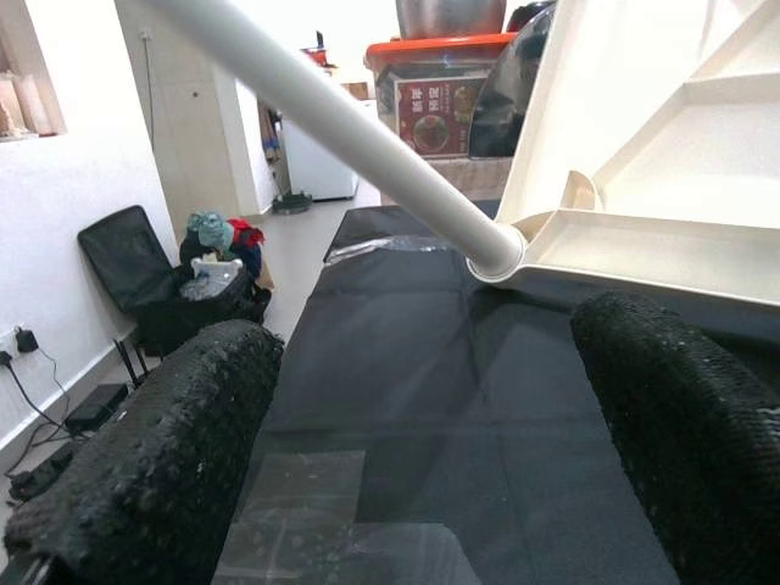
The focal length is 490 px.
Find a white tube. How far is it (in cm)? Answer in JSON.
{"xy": [283, 76], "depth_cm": 26.5}
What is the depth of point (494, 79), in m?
1.131
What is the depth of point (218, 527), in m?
0.071
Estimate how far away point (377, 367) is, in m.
0.341
